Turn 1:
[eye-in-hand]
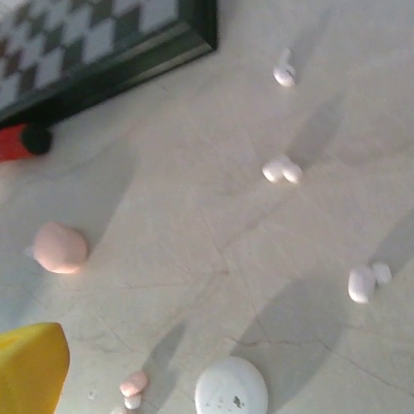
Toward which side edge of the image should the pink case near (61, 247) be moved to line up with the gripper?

right

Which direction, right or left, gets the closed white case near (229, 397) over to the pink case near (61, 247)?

left

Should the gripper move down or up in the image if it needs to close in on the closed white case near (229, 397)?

down

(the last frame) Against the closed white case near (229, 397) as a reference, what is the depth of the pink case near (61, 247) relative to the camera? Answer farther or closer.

farther

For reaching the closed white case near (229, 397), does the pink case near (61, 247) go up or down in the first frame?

down

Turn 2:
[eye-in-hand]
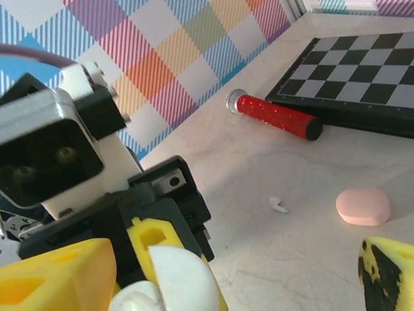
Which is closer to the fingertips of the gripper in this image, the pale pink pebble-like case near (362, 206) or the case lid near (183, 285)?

case lid

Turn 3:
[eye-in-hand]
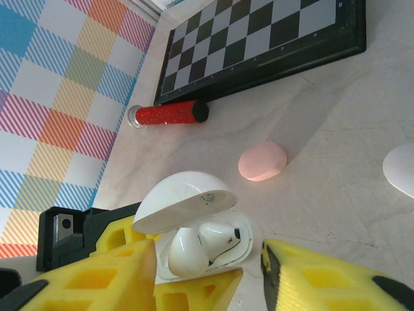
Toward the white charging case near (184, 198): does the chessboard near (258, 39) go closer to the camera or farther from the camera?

closer

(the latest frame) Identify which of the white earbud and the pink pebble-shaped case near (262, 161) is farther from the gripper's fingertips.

pink pebble-shaped case

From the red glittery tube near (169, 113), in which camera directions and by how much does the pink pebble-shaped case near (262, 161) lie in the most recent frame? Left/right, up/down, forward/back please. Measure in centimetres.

right by 13.1, down by 8.2, back by 15.5

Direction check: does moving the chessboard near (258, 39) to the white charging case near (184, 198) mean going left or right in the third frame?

left

